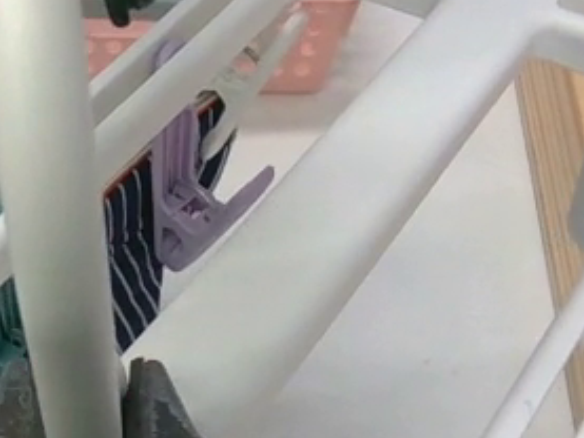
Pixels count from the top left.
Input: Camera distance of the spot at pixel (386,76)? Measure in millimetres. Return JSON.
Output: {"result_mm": 231}
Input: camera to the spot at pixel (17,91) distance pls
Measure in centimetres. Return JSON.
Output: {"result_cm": 7.8}
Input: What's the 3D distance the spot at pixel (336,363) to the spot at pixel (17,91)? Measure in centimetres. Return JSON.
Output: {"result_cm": 36.4}
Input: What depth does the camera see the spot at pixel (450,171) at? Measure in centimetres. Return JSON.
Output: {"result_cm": 51.4}
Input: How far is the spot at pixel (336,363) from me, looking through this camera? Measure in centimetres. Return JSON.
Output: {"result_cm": 43.1}
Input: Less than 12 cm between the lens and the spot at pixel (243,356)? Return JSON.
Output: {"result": false}
